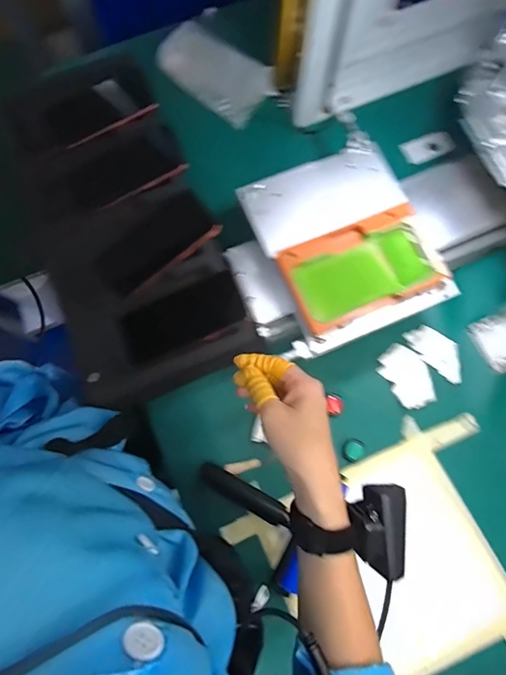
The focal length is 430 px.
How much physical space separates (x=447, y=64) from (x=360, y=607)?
0.800m

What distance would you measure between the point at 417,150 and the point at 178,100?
0.387 meters

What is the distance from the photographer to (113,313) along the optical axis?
0.573 m

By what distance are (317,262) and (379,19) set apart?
0.372 metres

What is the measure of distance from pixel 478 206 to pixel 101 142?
53.3 centimetres

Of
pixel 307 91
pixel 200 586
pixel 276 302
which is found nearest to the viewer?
pixel 200 586

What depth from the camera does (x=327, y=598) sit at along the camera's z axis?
0.342 meters

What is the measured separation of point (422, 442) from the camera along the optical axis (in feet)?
1.997

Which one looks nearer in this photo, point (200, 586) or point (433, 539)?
point (200, 586)

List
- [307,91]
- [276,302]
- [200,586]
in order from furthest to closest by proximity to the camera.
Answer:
[307,91], [276,302], [200,586]

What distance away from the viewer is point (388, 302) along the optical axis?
53.0 centimetres

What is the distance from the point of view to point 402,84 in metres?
0.735

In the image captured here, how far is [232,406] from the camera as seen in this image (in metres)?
0.622

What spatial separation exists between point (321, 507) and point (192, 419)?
31.0cm

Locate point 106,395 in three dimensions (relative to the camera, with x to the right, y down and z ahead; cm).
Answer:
(-17.9, 7.1, 53.0)

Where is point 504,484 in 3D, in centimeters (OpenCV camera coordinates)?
(36.1, 21.2, 62.6)

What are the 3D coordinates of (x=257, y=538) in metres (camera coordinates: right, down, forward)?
(0.006, 0.267, 0.575)

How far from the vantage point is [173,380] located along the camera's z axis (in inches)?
23.90

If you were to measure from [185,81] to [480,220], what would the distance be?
0.496 meters

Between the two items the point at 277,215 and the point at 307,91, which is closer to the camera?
the point at 277,215

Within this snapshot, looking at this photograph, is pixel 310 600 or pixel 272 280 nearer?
pixel 310 600

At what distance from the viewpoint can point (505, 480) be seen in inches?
24.64

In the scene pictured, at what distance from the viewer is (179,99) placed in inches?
26.24
